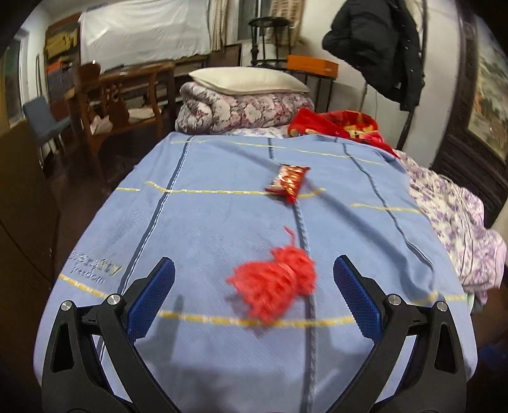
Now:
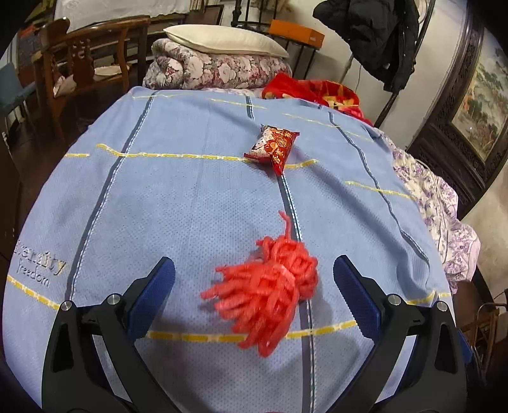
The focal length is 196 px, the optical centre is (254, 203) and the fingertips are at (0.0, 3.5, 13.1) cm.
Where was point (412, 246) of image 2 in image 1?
[416, 253]
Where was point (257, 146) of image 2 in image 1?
[275, 182]
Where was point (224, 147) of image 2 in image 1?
[250, 184]
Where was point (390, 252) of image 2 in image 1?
[391, 259]
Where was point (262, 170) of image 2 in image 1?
[280, 200]
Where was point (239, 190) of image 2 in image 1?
[260, 216]
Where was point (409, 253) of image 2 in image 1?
[410, 259]
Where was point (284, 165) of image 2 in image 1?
[297, 195]
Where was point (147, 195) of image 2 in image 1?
[188, 220]
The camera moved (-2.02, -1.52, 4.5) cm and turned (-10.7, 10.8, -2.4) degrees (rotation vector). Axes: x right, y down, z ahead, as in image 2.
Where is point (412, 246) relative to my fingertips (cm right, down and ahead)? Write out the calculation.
In image 1: (416, 253)
Lens distortion: large, but it mostly cancels out here
Without the rotation = (416, 253) rotated by (10.7, -10.8, 2.4) degrees = (357, 217)
Parallax in x = 357 − 412 = -55 px
Pixels from centre = 357 − 254 = 103 px
Depth = (focal length × move right − pixels from centre × move ahead) / parallax = (196 × (-2.02) − 103 × 4.5) / (-55) = (-395.92 − 463.5) / (-55) = -859.42 / (-55) = 15.6 cm
Right of the camera ≈ 17.1 cm
Down from the camera ≈ 4.7 cm
From the fingertips = (right, down, depth) − fingertips = (17.1, 4.7, 15.6) − (0.0, 3.5, 13.1) = (17.1, 1.2, 2.5) cm
Between the fingers? no
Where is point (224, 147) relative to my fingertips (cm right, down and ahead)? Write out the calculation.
In image 1: (250, 184)
Lens distortion: too large to triangulate
Depth by eye ≈ 19.9 cm
Right of the camera ≈ -3.2 cm
Down from the camera ≈ -5.8 cm
From the fingertips = (right, down, depth) − fingertips = (-3.2, -5.8, 19.9) − (0.0, 3.5, 13.1) = (-3.2, -9.3, 6.8) cm
Between the fingers? no
